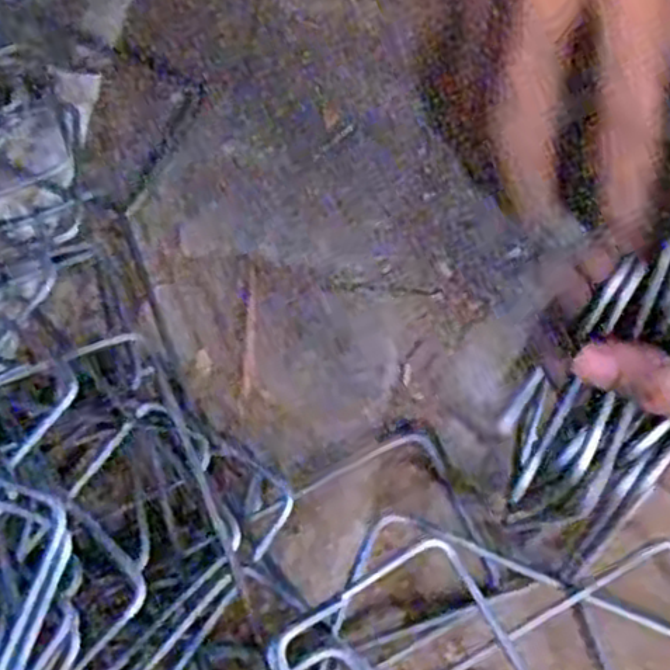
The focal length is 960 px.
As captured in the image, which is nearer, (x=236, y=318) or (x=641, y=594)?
(x=641, y=594)

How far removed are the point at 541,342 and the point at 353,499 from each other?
137 mm

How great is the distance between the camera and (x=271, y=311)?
22.87 inches

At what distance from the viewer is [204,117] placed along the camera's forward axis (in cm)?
62.2

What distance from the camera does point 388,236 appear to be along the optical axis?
58.6cm

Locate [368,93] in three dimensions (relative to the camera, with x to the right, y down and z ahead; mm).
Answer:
(22, -155, 617)

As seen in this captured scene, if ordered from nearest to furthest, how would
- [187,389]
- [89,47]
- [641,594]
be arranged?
[641,594]
[187,389]
[89,47]

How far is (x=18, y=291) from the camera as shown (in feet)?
1.922

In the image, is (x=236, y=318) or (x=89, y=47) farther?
(x=89, y=47)

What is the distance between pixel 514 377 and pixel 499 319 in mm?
36

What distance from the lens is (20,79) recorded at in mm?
632

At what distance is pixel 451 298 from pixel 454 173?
0.082m

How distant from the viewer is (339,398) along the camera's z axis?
55.1cm

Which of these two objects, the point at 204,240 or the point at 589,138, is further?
the point at 204,240

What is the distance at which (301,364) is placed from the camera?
0.566 m

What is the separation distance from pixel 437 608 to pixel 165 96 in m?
0.364

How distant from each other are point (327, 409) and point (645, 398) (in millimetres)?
280

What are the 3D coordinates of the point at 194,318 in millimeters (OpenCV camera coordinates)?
(-84, -10, 586)

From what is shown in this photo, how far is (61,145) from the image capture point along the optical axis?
0.624 metres

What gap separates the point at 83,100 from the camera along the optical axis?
632 millimetres

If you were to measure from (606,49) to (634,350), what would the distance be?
0.090m

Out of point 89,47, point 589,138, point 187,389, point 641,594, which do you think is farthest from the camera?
point 89,47

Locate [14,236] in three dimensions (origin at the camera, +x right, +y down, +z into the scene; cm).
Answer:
(-19.3, -6.0, 60.0)
